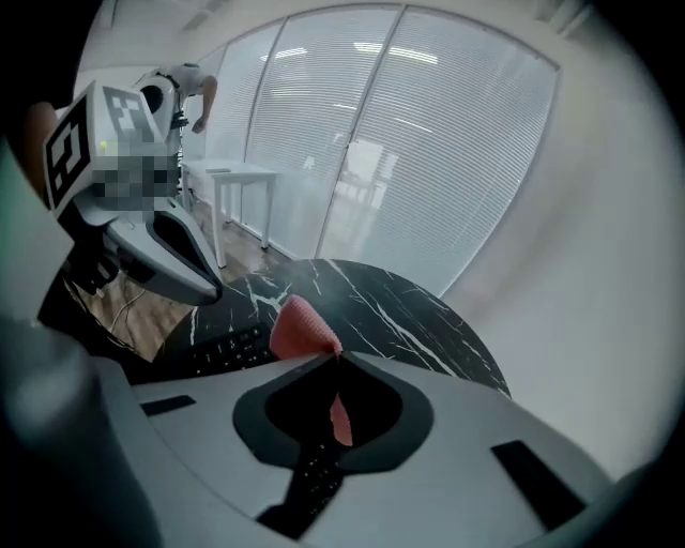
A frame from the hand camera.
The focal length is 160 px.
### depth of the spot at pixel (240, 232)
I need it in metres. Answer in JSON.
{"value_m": 1.658}

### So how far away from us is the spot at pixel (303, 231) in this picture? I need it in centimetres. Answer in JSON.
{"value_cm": 139.5}

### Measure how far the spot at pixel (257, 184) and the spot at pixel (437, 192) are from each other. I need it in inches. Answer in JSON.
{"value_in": 60.4}

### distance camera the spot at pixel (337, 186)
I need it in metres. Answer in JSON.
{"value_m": 1.097}

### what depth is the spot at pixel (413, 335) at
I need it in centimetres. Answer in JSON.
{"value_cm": 34.9}

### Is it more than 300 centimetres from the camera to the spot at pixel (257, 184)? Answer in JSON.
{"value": false}

